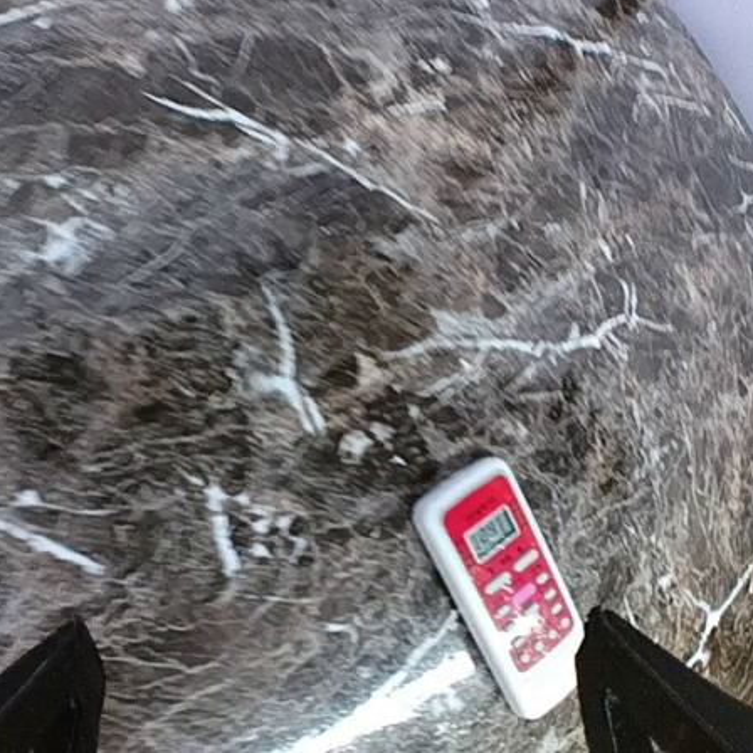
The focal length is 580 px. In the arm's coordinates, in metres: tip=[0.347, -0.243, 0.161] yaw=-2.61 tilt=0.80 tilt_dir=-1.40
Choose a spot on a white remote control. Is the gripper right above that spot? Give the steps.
White remote control: at (474, 521)
Going straight down, the gripper lands at: (220, 586)
Offset right in the picture ~ 0.112 m
Offset up in the picture ~ 0.025 m
Picture right, in the arm's axes = (cos(yaw), sin(yaw)) = (cos(-2.61), sin(-2.61)) = (-0.862, -0.507)
Picture up, in the arm's axes = (-sin(yaw), cos(yaw)) = (0.507, -0.862)
Move = offset right * picture right + offset up * picture up = 0.112 * (-0.862, -0.507) + 0.025 * (0.507, -0.862) = (-0.084, -0.078) m
Goal = tip + move = (0.347, -0.243) + (-0.084, -0.078) = (0.263, -0.321) m
Length of the move = sqrt((-0.084)**2 + (-0.078)**2) = 0.115 m
Lined up (within 0.02 m)? 0.115 >= 0.02, so no
